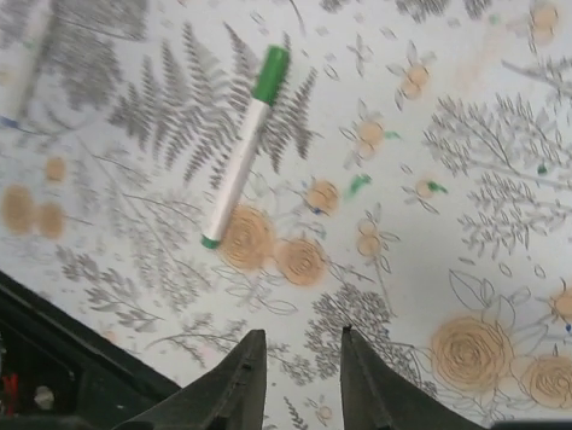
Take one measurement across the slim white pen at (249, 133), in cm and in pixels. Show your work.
True size ~ 12.6 cm
Edge pixels: (208, 246), (282, 47)
Size in the image = sqrt((282 - 208)**2 + (246 - 47)**2) = 212 px
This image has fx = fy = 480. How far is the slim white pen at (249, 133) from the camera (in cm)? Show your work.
Depth = focal length * true size / size in the image = 480 * 12.6 / 212 = 28.5 cm
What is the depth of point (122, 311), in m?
0.34
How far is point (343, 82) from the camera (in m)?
0.26
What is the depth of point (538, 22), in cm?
21.7
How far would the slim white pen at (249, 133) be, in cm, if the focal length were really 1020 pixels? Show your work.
Depth = focal length * true size / size in the image = 1020 * 12.6 / 212 = 60.6 cm
